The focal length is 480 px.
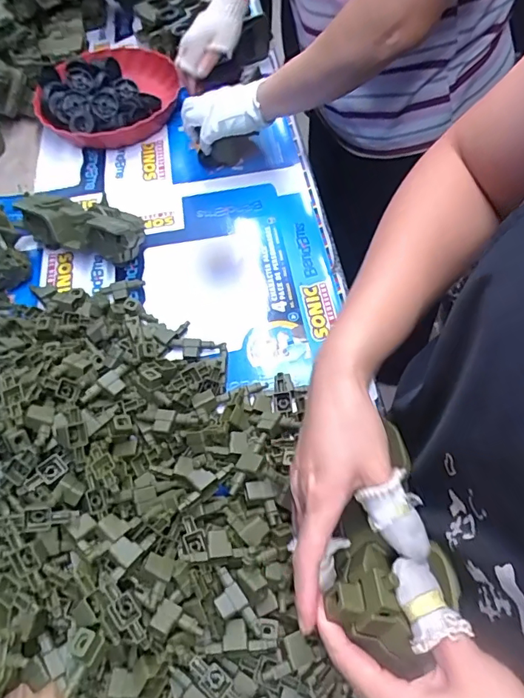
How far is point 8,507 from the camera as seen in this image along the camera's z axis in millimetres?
454

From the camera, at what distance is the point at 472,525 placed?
0.268 meters

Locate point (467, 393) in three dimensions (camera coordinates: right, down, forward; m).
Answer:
(0.107, 0.023, 0.252)

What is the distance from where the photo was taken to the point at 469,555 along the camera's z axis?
0.268m

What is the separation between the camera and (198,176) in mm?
754

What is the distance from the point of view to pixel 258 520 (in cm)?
45.4

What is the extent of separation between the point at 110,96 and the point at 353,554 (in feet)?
2.638

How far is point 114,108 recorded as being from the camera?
0.801 m

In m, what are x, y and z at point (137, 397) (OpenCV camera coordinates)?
(-0.134, 0.052, 0.518)

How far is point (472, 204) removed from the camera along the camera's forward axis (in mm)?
342

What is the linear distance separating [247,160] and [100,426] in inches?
19.56

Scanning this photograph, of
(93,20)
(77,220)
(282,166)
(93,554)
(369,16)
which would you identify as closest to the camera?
(93,554)

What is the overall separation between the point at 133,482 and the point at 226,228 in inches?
15.42

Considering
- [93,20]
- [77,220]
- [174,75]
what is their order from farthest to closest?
[93,20], [174,75], [77,220]

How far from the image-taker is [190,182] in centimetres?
74.8

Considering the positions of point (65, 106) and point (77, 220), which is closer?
point (77, 220)

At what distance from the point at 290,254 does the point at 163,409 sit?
29.1cm

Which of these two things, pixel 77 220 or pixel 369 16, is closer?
pixel 369 16

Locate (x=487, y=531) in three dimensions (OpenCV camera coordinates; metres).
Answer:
(0.117, 0.094, 0.250)

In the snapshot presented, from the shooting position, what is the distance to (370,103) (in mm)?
680

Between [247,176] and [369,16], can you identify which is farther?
[247,176]

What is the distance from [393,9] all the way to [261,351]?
14.87 inches

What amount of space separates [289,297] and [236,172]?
0.257 m
